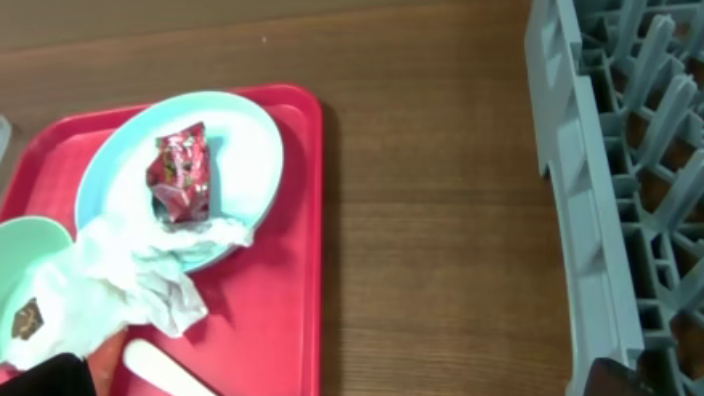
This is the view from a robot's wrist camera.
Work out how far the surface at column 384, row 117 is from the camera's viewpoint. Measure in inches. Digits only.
17.7
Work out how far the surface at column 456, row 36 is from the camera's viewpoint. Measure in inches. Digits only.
19.1
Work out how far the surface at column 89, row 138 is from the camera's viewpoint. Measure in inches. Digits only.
19.7
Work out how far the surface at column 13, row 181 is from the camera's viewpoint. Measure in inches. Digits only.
18.4
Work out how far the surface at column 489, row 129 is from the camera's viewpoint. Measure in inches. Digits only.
16.7
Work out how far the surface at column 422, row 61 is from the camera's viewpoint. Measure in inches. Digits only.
18.7
